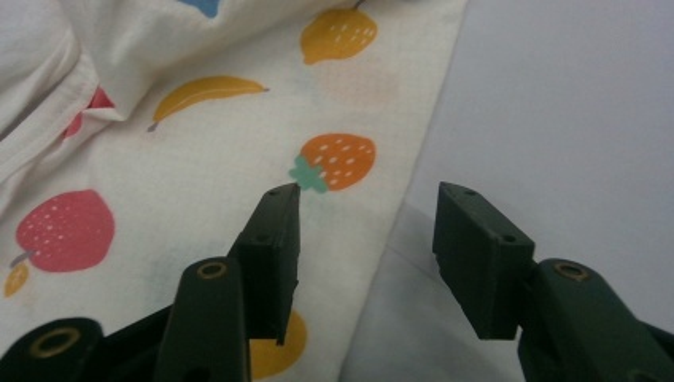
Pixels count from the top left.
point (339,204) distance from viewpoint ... 12.4 cm.
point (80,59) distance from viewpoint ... 13.7 cm.
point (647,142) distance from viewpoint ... 12.5 cm.
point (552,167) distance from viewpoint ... 12.4 cm.
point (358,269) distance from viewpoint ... 11.6 cm.
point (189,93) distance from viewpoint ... 14.1 cm.
